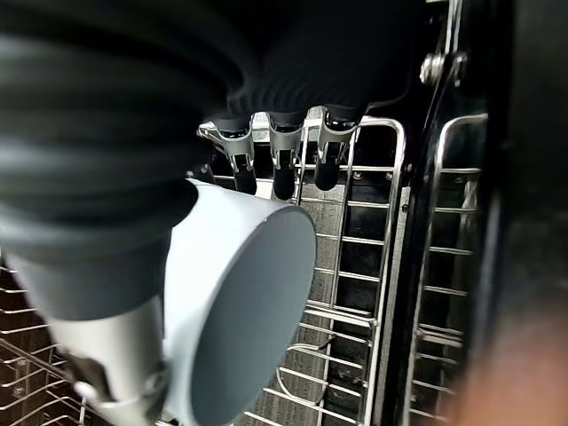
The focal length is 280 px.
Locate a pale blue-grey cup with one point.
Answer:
(240,311)

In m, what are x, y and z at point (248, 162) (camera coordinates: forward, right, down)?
(0.161, -0.013, -0.037)

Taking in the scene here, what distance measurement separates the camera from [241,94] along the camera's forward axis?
0.07 meters

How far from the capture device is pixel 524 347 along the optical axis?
0.09 meters

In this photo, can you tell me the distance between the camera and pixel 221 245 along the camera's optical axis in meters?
0.09

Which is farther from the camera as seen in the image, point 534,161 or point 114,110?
point 534,161

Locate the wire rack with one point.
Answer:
(355, 294)

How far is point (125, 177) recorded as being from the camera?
5.2 centimetres

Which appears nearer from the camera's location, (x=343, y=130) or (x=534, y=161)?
(x=534, y=161)

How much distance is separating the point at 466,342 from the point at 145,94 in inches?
4.93

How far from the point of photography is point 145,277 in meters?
0.06

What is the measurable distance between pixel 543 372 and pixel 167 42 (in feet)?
0.44

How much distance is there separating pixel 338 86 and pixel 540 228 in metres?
0.08

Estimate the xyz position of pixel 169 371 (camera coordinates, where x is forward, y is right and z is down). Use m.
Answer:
(0.086, -0.031, 0.044)

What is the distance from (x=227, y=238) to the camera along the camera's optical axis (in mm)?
95

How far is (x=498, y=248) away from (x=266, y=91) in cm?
9.2

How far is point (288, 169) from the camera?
0.16m

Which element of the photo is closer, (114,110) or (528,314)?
(114,110)

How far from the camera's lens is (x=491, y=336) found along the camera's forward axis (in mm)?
95
